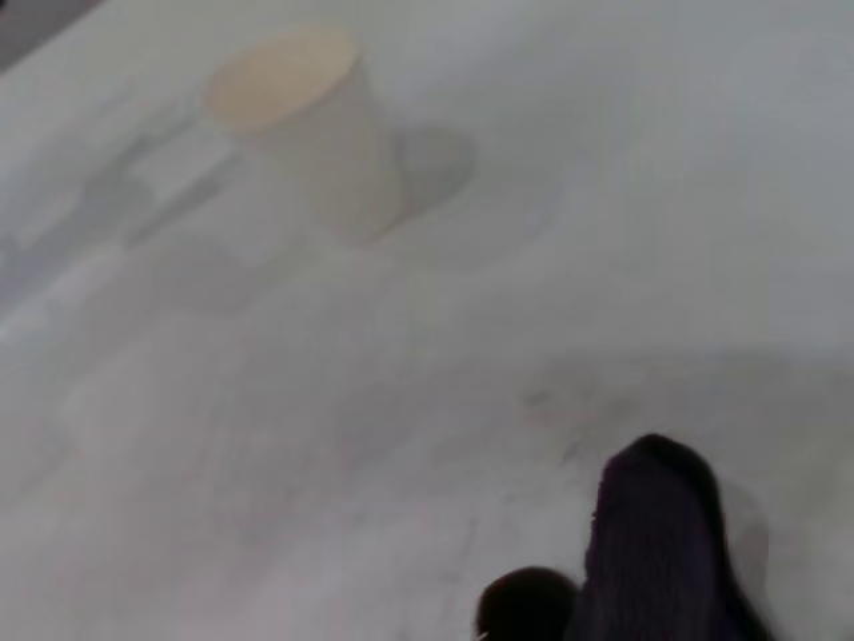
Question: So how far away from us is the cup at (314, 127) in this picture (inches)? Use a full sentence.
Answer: The z-distance from the camera to the cup at (314, 127) is 12.7 inches.

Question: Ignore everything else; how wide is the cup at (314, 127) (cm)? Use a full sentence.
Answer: To fit around the cup at (314, 127), the fingers should spread 5.5 centimetres.

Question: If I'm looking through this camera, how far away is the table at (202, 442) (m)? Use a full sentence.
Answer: Measured from the camera, the table at (202, 442) is 0.341 metres away.

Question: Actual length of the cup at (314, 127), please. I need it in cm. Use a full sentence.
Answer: At full length, the cup at (314, 127) measures close to 9.2 centimetres.

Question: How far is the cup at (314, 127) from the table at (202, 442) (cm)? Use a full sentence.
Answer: The 3D distance between the cup at (314, 127) and the table at (202, 442) comes to 13.9 centimetres.

